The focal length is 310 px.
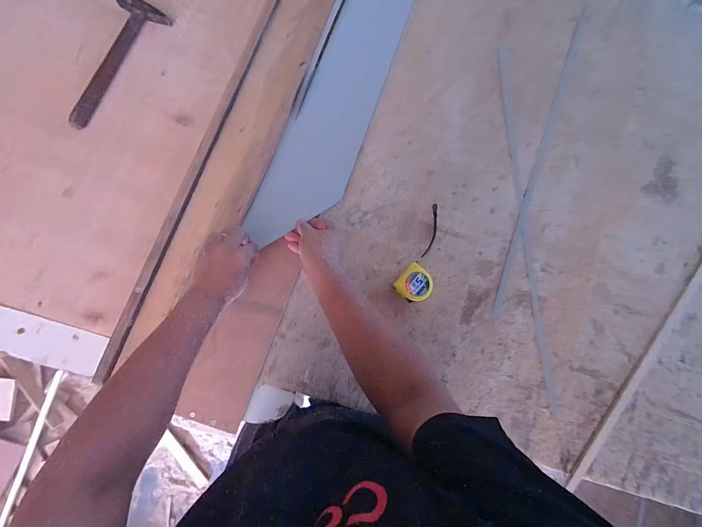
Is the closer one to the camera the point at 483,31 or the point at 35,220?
the point at 35,220

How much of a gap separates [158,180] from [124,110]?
5.64 inches

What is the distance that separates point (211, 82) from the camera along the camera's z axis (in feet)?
2.00

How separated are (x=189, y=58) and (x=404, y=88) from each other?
44.1cm

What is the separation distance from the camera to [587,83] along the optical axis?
69.6 cm

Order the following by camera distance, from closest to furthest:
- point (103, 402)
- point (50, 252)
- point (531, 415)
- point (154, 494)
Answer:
1. point (103, 402)
2. point (50, 252)
3. point (531, 415)
4. point (154, 494)

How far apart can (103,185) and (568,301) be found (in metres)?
0.95

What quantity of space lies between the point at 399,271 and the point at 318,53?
0.47 metres

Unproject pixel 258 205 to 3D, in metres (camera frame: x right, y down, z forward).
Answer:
(-0.174, -0.108, 0.579)

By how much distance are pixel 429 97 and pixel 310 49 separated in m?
0.27

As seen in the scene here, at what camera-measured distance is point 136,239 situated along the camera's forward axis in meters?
0.57

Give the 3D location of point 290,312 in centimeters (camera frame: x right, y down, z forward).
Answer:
(-11.6, 9.4, 58.8)

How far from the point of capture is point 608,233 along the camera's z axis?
0.67 meters

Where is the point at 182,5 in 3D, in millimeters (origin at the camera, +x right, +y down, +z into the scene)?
(-339, -520, 620)

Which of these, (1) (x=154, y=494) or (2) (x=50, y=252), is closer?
(2) (x=50, y=252)

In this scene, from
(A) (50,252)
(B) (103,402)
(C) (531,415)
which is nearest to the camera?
(B) (103,402)

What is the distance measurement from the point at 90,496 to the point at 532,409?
0.71 metres

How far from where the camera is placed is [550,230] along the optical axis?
0.66 metres

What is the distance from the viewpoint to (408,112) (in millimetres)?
664

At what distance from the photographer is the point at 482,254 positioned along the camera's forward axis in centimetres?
64.8

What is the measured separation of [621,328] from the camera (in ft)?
2.18

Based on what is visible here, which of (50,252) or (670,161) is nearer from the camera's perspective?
(50,252)

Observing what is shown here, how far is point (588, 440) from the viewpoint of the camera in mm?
630
